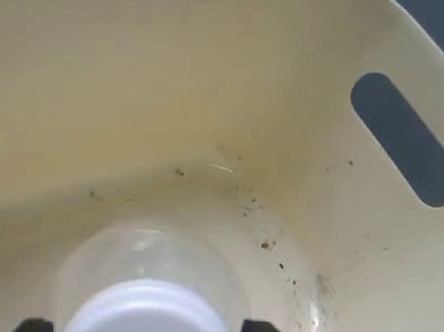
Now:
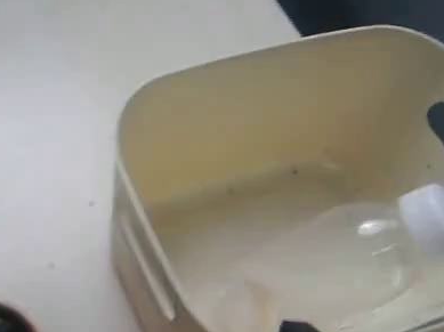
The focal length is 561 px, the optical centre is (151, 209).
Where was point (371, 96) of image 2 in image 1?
[279, 65]
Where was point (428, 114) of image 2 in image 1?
[353, 92]
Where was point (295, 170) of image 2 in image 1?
[178, 169]
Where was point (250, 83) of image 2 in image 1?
[113, 16]
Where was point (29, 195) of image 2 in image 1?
out of view
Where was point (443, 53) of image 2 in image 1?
[377, 1]
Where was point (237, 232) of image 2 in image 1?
[99, 251]
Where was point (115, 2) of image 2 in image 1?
out of view
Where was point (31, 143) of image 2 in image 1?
out of view
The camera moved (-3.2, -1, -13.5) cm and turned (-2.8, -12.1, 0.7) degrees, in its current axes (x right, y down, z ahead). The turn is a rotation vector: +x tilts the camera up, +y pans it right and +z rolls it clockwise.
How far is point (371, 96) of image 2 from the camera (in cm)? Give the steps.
Same point in image 1: (279, 65)
Lens distortion: small
With the camera's turn undone = (279, 65) rotated by (2.8, 12.1, -0.7) degrees = (413, 21)
Shift in y = 21 - 96 = -75 px
Pixels from centre = 21 - 209 = -188 px
Depth = (focal length * move down - pixels from centre * move ahead) / shift = (561 * (-1) - (-188) * (-13.5)) / (-75) = (-561 - 2538) / (-75) = -3099 / (-75) = 41.3 cm
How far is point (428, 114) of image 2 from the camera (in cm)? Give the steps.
Same point in image 1: (353, 92)
Lens distortion: small
With the camera's turn undone = (353, 92) rotated by (2.8, 12.1, -0.7) degrees = (502, 45)
Shift in x = 502 - 428 = 74 px
Pixels from centre = 502 - 151 = 351 px
Depth = (focal length * move right - pixels from centre * move ahead) / shift = (561 * (-3.2) - 351 * (-13.5)) / 74 = (-1795.2 - (-4738.5)) / 74 = 2943.3 / 74 = 39.8 cm
